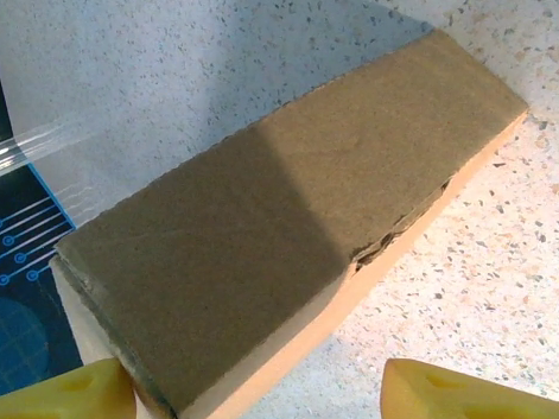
Camera distance of the point at column 430, row 395? 7.5 cm
Camera distance of the point at column 50, row 241? 77.0 cm
Camera distance of the point at column 275, row 387? 43.3 cm
Camera distance of the point at column 523, row 157? 15.9 cm
Camera distance of the point at column 387, row 90? 13.4 cm
